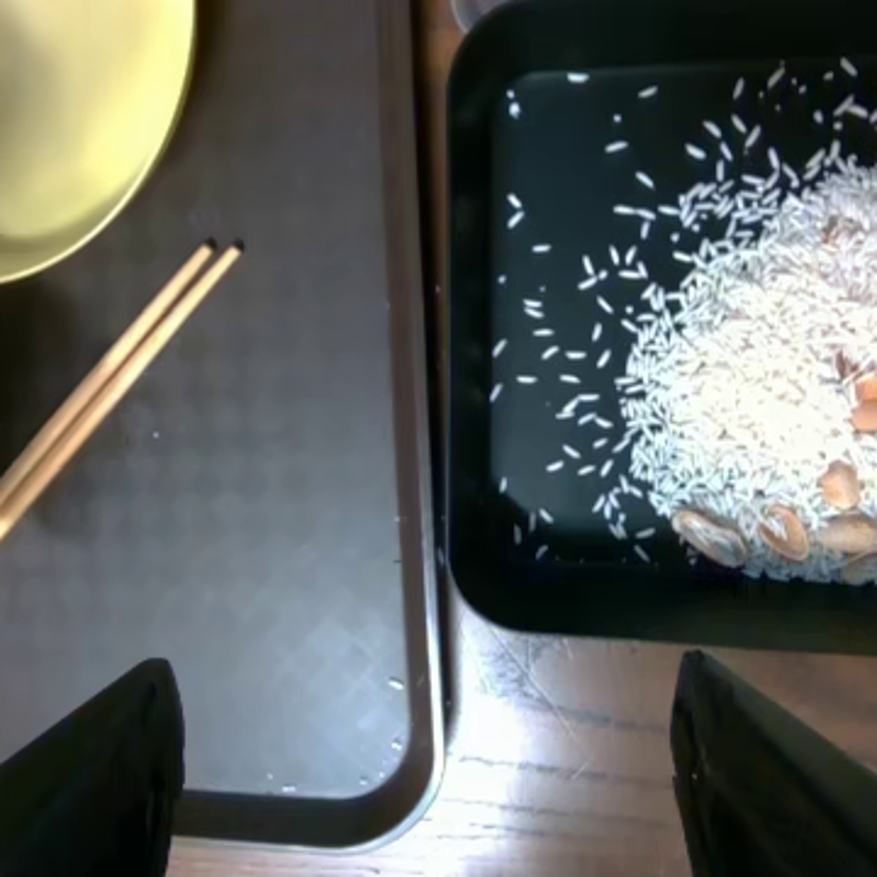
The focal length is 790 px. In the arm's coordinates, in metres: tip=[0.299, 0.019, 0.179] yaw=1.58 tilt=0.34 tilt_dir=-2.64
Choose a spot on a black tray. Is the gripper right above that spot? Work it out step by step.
Black tray: at (542, 537)
Spot straight below the gripper: (503, 465)
Error right in the picture: about 0.014 m
Error up in the picture: about -0.025 m
Picture right, in the arm's axes = (cos(yaw), sin(yaw)) = (cos(1.58), sin(1.58)) = (-0.009, 1.000)
Picture up, in the arm's axes = (-sin(yaw), cos(yaw)) = (-1.000, -0.009)
Move = error right * picture right + error up * picture up = 0.014 * (-0.009, 1.000) + (-0.025) * (-1.000, -0.009) = (0.025, 0.014) m
New position = tip + move = (0.299, 0.019) + (0.025, 0.014) = (0.324, 0.033) m
Length of the move = sqrt(0.025^2 + 0.014^2) = 0.029 m
Lined up (within 0.02 m)? 0.029 >= 0.02, so no
